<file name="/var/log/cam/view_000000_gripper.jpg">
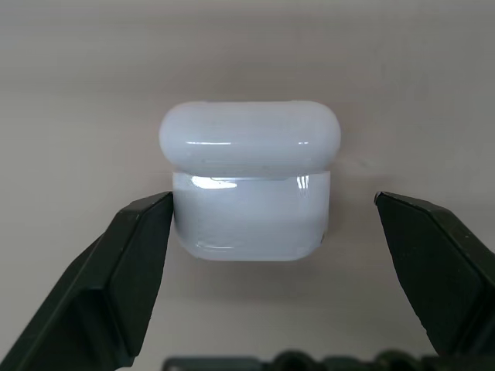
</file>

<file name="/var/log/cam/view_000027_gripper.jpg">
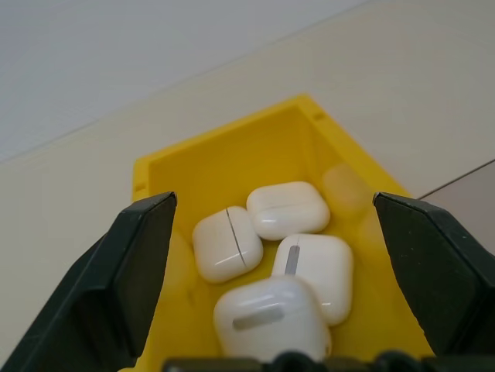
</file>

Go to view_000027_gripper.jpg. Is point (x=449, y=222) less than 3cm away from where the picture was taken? no
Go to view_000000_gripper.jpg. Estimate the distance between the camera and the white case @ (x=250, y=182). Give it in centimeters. roughly 8.8cm
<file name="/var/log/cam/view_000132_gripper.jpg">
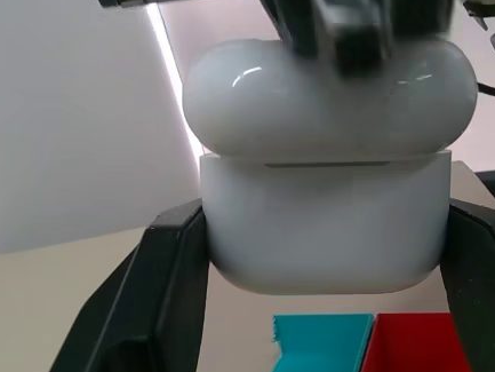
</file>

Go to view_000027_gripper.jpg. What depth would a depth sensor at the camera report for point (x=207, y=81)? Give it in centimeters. roughly 45.2cm
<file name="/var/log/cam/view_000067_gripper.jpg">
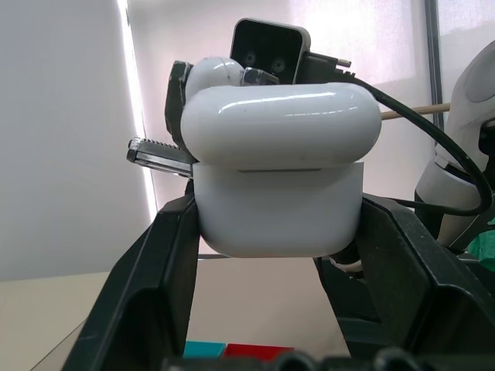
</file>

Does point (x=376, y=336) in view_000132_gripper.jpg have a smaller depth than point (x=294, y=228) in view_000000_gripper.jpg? no
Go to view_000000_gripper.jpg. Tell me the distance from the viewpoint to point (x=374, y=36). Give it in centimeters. roughly 9.9cm
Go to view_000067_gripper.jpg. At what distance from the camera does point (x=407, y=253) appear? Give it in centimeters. roughly 6.5cm
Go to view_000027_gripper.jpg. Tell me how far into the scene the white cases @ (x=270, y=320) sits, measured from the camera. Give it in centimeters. roughly 13.6cm
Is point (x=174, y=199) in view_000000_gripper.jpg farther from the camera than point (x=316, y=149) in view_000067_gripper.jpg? yes
